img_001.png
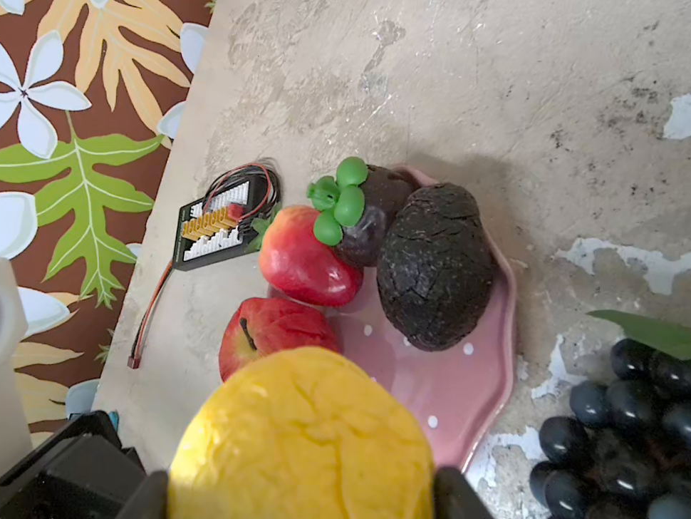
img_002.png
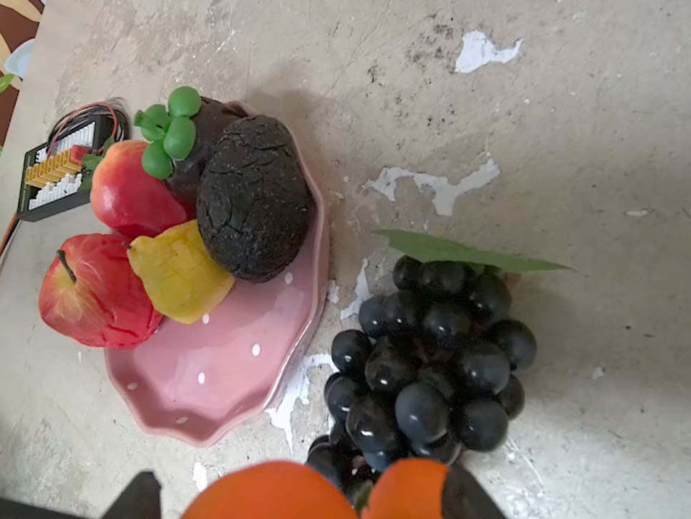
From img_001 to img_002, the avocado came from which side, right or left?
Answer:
Right
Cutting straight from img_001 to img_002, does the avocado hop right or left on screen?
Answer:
Left
